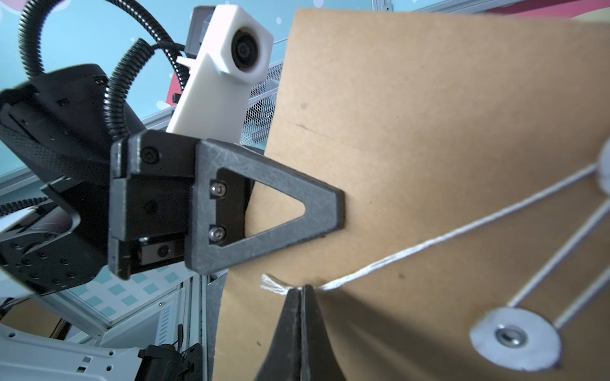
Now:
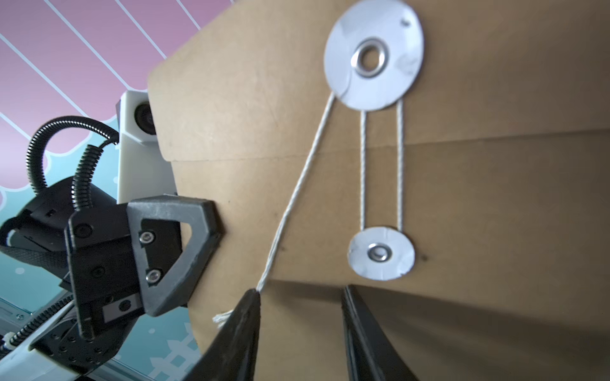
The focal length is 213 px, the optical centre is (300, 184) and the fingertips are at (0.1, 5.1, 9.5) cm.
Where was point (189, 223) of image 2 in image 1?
[304, 203]
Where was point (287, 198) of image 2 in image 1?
[447, 230]
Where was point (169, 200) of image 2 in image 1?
[272, 164]
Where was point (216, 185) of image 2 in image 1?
[358, 178]
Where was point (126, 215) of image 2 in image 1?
[194, 153]
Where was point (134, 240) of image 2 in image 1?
[199, 185]
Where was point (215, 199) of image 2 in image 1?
[347, 191]
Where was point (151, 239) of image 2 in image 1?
[223, 192]
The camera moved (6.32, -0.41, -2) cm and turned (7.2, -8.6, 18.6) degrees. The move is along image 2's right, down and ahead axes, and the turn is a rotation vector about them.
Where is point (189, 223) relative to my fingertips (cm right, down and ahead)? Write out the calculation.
Same point in image 1: (304, 203)
Lens distortion: small
Corrected for the turn = (304, 203) rotated by (-7.2, 8.6, -18.6) degrees = (347, 223)
Shift in x = 347 - 189 = 158 px
Pixels from centre = 347 - 300 = 47 px
Depth = (focal length · move right - pixels from centre · move ahead) / shift = (213 · 6.32 - 47 · (-2)) / 158 = (1346.16 - (-94)) / 158 = 1440.16 / 158 = 9.1 cm
Right of the camera = (x - centre x) · depth / focal length = (189 - 300) · 9.1 / 213 = -4.7 cm
Down from the camera = (y - centre y) · depth / focal length = (223 - 184) · 9.1 / 213 = 1.7 cm
From the fingertips = (right, down, depth) - fingertips = (-4.7, 1.7, 9.1) - (0.1, 5.1, 9.5) = (-4.8, -3.4, -0.4) cm
Between the fingers? no
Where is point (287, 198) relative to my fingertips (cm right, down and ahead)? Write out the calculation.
Same point in image 1: (447, 230)
Lens distortion: small
Corrected for the turn = (447, 230) rotated by (-7.2, 8.6, -18.6) degrees = (517, 203)
Shift in x = 517 - 287 = 230 px
Pixels from centre = 517 - 300 = 217 px
Depth = (focal length · move right - pixels from centre · move ahead) / shift = (213 · 6.32 - 217 · (-2)) / 230 = (1346.16 - (-434)) / 230 = 1780.16 / 230 = 7.7 cm
Right of the camera = (x - centre x) · depth / focal length = (287 - 300) · 7.7 / 213 = -0.5 cm
Down from the camera = (y - centre y) · depth / focal length = (198 - 184) · 7.7 / 213 = 0.5 cm
From the fingertips = (right, down, depth) - fingertips = (-0.5, 0.5, 7.7) - (0.1, 5.1, 9.5) = (-0.6, -4.6, -1.8) cm
Between the fingers? no
